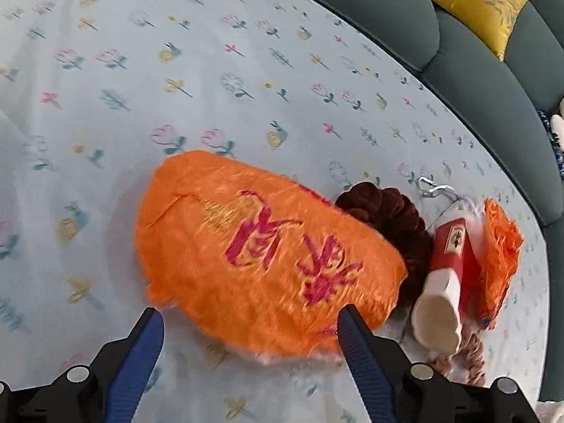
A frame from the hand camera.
Query: In the picture, would the dark brown scrunchie be moved right or left to get to the orange plastic bag located at column 263, row 262?
A. left B. right
Result: A
Query: Can you tell me if the orange plastic bag located at column 263, row 262 is too wide for a gripper that opens to 0.2 metres?
A. Yes B. No
Result: B
